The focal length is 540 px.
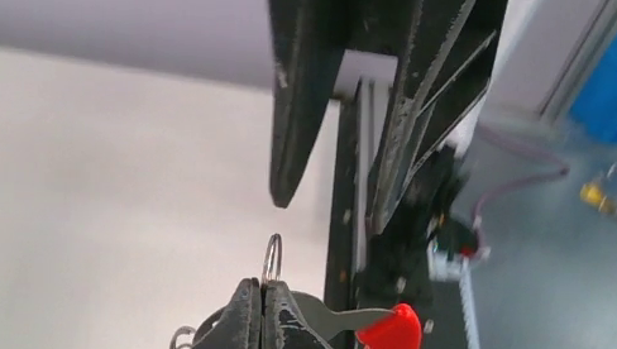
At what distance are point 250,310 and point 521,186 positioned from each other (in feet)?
2.315

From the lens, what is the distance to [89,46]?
87.4 centimetres

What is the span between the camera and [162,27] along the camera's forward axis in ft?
2.773

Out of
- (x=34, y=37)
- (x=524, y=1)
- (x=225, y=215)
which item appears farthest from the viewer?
(x=34, y=37)

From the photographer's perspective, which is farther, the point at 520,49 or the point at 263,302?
the point at 520,49

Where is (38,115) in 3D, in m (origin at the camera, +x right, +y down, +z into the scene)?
(-0.367, -0.080, 0.720)

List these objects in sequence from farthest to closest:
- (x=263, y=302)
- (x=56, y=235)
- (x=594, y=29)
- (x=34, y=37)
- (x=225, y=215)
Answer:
(x=34, y=37) → (x=594, y=29) → (x=225, y=215) → (x=56, y=235) → (x=263, y=302)

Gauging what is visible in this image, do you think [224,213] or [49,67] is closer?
[224,213]

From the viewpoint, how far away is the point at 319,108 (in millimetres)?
193

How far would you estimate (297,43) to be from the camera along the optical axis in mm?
171

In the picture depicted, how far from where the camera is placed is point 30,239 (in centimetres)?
57.0

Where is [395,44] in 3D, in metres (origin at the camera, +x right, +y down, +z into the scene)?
(0.032, -0.048, 0.210)

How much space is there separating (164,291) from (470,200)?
0.406 meters

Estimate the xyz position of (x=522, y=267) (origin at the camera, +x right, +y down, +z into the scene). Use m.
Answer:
(0.249, 0.110, 0.646)

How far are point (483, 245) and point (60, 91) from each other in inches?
23.93

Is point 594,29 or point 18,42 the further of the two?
point 18,42

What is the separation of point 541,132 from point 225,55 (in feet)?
1.641

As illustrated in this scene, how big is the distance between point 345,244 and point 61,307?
12.57 inches

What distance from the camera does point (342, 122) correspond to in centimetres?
81.3

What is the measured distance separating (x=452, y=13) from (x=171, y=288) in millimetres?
465

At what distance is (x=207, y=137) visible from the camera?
742 mm

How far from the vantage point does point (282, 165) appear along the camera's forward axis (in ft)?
0.584

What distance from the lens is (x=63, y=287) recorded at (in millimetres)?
533
